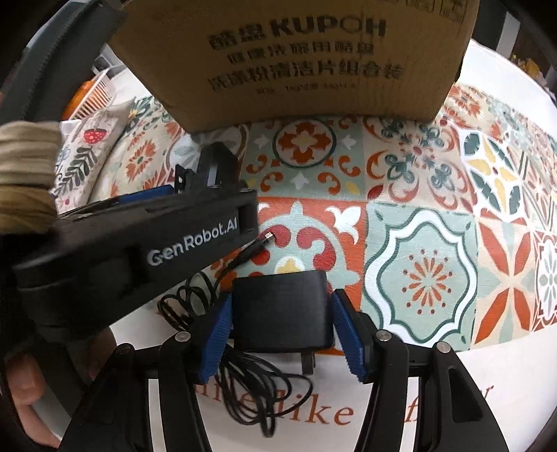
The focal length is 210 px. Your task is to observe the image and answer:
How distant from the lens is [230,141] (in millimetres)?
169

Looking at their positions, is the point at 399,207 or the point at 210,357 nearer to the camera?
the point at 210,357

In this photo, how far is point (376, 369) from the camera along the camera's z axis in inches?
2.43

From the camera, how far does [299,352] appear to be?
0.334ft

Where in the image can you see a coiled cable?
(251, 389)

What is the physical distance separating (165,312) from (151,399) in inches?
3.85

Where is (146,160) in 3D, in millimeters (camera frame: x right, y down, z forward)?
(-148, -87, 190)

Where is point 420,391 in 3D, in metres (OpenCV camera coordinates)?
(0.055, 0.061, 0.056)

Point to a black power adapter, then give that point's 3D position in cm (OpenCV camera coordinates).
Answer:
(281, 310), at (0.0, 3.7, 10.8)

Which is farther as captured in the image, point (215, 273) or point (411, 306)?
point (215, 273)

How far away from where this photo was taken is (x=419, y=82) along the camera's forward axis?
9.6 centimetres

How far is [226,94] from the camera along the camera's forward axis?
5.10 inches

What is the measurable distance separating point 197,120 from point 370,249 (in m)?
0.174

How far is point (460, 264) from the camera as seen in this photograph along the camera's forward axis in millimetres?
109

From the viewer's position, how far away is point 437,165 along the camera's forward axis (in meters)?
0.127

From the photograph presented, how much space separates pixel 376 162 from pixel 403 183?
2.5cm

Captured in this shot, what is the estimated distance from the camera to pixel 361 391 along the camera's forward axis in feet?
0.345

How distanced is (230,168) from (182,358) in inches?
4.94

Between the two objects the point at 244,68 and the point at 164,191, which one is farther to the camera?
the point at 164,191

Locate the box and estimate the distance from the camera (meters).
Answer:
(296, 59), 0.099 meters
